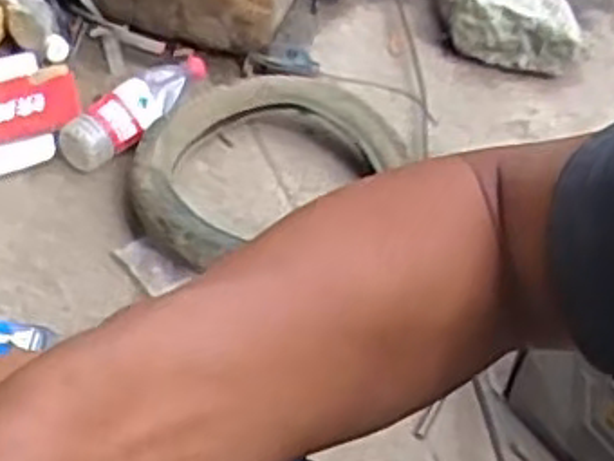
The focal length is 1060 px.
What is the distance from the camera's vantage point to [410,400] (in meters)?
0.418

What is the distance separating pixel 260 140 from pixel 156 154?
15.2 cm

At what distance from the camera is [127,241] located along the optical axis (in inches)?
50.30

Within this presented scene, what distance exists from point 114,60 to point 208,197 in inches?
12.94

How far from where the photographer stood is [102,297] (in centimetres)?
123.1

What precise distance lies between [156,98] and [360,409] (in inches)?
39.90

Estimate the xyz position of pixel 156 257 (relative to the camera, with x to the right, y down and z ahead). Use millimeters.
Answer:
(-179, 32, 1251)

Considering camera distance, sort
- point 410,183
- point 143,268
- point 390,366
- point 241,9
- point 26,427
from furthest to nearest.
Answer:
point 241,9 > point 143,268 > point 410,183 > point 390,366 > point 26,427

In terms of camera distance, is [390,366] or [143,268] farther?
[143,268]

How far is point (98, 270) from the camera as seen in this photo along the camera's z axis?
1.259 meters

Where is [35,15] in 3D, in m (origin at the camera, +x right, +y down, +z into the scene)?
(-0.368, -0.290, 1.446)

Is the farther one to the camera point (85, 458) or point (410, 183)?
point (410, 183)

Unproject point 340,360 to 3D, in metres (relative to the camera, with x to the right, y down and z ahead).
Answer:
(0.012, 0.048, 0.385)

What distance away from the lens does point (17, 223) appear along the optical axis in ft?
4.167

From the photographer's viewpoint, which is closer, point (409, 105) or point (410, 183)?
point (410, 183)

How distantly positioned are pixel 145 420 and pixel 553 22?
3.887 ft

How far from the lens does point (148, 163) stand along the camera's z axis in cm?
128.5

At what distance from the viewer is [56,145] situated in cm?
134.9

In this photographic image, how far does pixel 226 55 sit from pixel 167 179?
285 mm

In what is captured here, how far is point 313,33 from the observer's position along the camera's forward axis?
150.3 cm

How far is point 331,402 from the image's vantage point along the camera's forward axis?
0.384 metres

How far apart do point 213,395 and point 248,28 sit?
1.145 m

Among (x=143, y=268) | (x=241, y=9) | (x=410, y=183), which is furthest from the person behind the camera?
(x=241, y=9)
